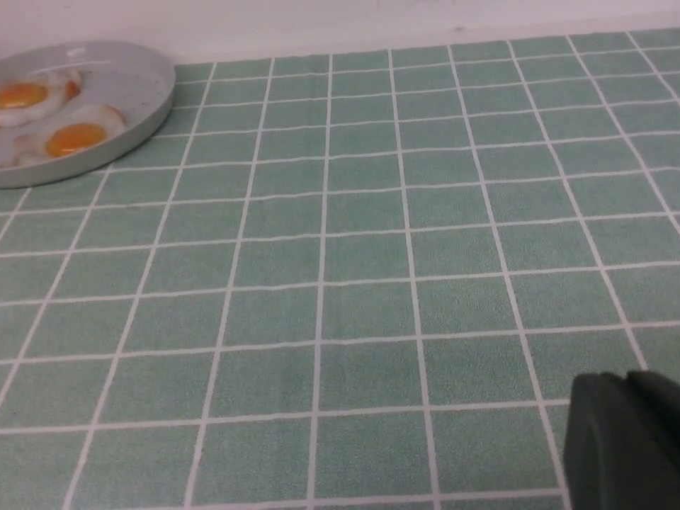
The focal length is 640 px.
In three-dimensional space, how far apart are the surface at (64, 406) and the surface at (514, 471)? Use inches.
7.9 in
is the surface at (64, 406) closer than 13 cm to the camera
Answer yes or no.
No
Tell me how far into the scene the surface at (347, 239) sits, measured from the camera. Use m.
0.366 m
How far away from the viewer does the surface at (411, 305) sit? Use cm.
32.3 cm
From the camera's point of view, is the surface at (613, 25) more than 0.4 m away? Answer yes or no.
Yes
